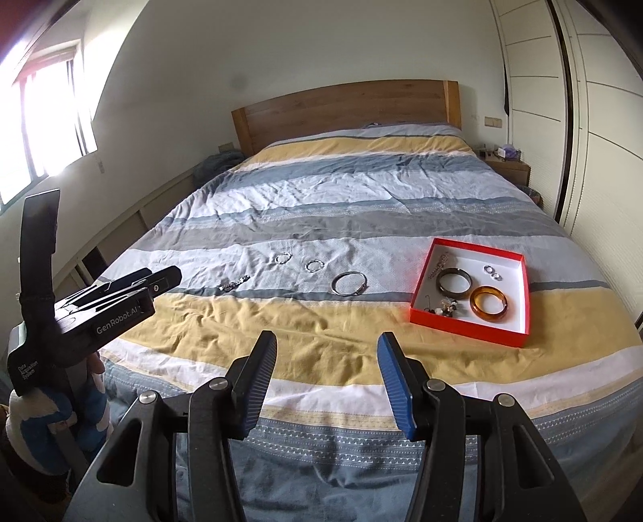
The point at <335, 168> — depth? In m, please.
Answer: 1.15 m.
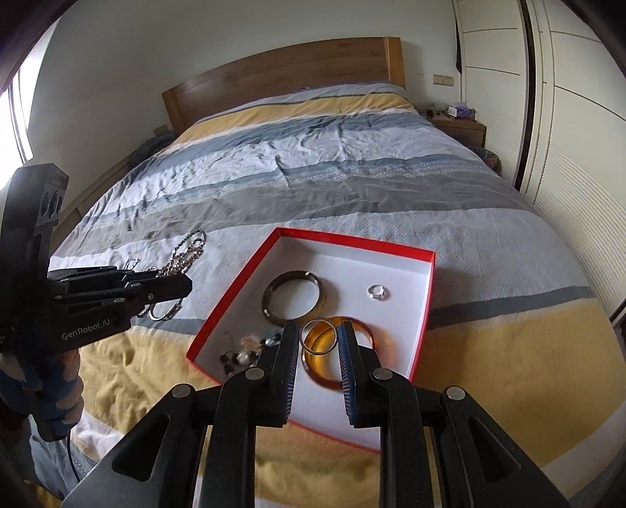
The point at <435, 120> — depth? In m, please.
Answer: 1.19 m.
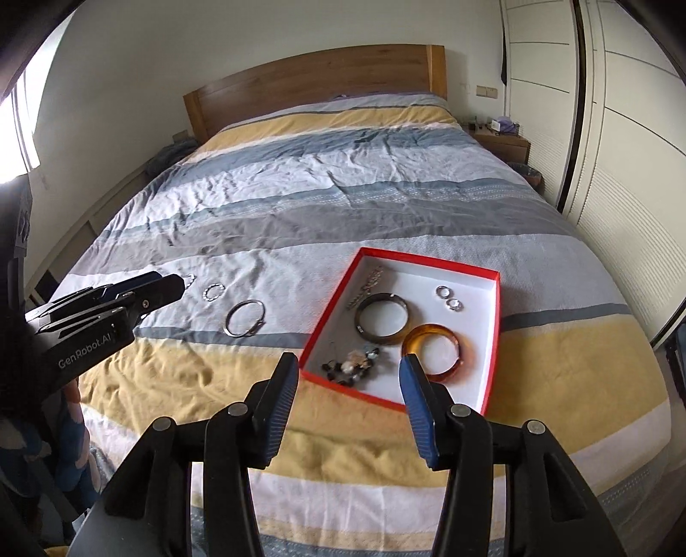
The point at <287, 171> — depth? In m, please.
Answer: 0.80 m.
